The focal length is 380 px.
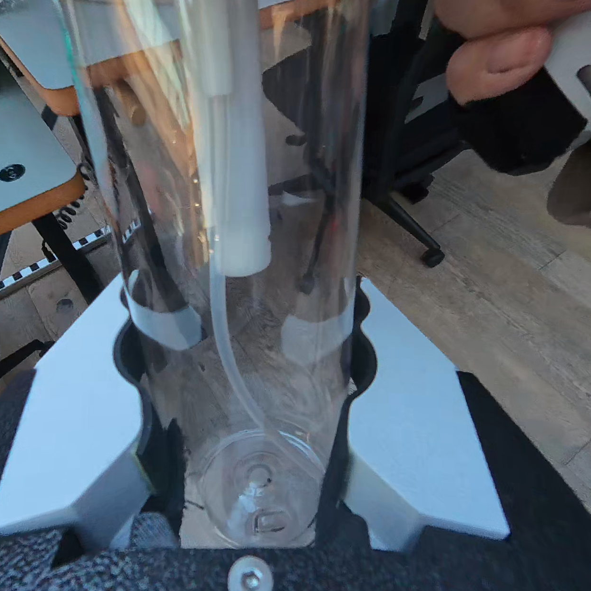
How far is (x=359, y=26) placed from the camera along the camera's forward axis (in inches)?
2.92

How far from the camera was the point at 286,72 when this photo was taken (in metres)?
0.07

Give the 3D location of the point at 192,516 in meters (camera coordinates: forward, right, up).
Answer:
(0.766, -0.224, -0.470)

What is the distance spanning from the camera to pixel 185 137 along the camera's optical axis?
2.65 inches

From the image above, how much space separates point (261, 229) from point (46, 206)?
525 mm

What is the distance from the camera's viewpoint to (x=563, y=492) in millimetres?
69

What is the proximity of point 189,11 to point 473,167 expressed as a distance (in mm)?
1892

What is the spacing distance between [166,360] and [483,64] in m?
0.12

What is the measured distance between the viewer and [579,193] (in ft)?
0.57

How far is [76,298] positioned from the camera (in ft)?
4.09

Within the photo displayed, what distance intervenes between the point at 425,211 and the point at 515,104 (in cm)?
152.7

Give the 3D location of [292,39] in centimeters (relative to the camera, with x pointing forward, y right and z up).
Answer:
(6.6, -0.1, 4.2)

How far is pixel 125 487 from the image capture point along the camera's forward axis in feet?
0.20

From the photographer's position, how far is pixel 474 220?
1571mm

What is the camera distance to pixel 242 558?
0.05 m

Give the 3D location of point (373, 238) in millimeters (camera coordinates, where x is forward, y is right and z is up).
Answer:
(1486, 267, 207)
